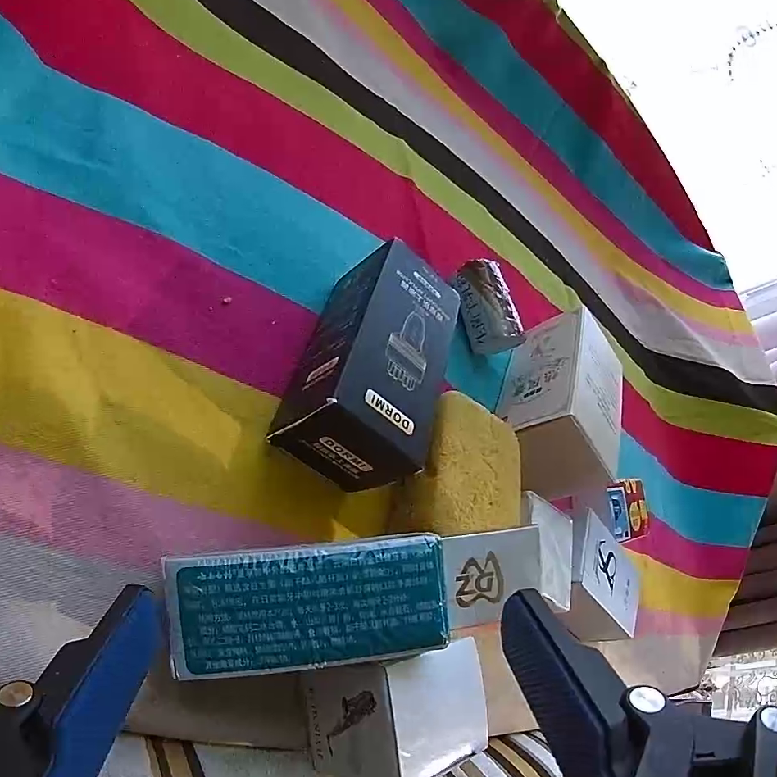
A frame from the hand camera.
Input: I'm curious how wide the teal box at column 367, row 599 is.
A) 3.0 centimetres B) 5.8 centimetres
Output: A
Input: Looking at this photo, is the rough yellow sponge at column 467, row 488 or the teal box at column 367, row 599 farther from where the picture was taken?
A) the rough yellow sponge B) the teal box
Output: A
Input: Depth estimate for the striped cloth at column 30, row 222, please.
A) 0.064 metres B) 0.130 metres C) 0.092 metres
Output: B
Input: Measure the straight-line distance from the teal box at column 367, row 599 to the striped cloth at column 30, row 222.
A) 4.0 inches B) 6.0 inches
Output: B
